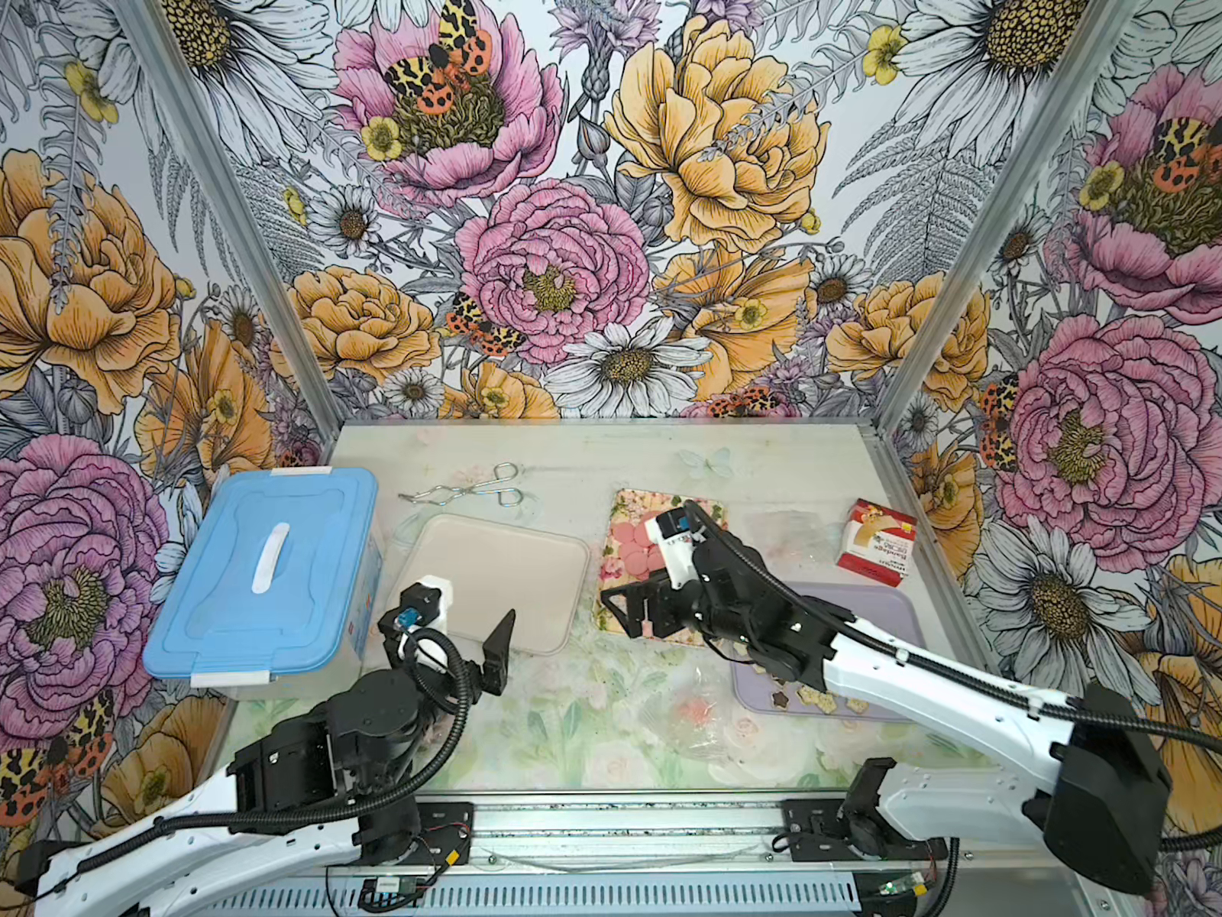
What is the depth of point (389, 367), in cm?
118.1
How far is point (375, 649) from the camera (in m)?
0.911
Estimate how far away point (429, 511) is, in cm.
109.9
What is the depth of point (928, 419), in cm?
113.7
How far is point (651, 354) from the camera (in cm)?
116.0
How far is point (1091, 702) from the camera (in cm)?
44.0
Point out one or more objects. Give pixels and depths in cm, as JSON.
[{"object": "bag of mixed snacks", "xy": [689, 719], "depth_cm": 81.0}, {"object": "red white small box", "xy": [878, 541], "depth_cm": 100.2}, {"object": "metal scissors", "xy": [503, 474], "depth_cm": 115.6}, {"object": "blue lidded storage box", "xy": [277, 592], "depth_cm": 78.8}]
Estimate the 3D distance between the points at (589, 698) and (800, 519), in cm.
51.1
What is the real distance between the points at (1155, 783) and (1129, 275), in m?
0.603
